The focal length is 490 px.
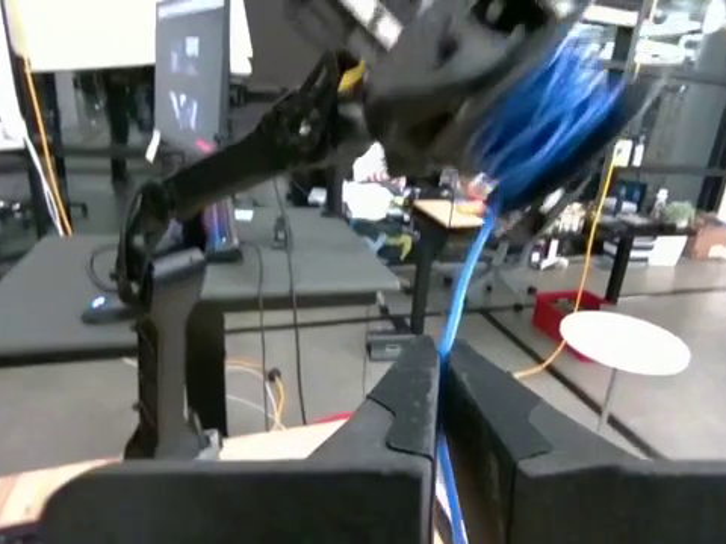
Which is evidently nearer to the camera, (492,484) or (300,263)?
(492,484)

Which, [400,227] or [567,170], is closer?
[567,170]

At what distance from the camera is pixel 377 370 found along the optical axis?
8.240 ft

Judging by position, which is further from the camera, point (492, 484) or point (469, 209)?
point (469, 209)

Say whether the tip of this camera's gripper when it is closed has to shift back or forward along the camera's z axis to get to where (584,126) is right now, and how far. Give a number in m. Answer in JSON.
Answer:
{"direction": "forward", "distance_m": 0.046}

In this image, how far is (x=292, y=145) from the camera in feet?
1.236

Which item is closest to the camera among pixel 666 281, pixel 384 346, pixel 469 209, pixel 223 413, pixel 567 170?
pixel 567 170

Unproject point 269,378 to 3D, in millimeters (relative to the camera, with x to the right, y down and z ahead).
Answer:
(-440, 511, 2371)

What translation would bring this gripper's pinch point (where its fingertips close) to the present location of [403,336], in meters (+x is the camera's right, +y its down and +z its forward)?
(0.209, 0.337, 2.589)

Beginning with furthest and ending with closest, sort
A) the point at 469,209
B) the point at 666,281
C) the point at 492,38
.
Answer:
the point at 666,281 > the point at 469,209 > the point at 492,38

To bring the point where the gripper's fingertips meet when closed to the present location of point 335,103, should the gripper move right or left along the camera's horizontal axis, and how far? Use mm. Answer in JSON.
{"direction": "left", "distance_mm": 37}

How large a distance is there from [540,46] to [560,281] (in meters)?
3.770

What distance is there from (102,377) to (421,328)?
1.581 m

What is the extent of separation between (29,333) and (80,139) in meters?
2.561

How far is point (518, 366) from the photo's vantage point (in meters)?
2.619

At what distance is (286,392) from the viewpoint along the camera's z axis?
2275 millimetres

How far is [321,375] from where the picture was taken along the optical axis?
2442mm

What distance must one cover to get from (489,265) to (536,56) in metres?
3.399

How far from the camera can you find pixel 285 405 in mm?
2182

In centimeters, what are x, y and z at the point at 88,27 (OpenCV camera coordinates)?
(-144.7, -129.2, 266.6)

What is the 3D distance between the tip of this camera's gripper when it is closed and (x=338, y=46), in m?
0.191

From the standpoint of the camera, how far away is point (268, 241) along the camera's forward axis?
3.765 feet

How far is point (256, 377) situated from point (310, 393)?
28.5cm

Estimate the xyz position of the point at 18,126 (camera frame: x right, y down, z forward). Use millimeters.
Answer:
(-1724, -733, 2555)

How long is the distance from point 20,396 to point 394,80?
98.08 inches

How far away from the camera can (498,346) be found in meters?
2.807

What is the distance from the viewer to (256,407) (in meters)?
2.132
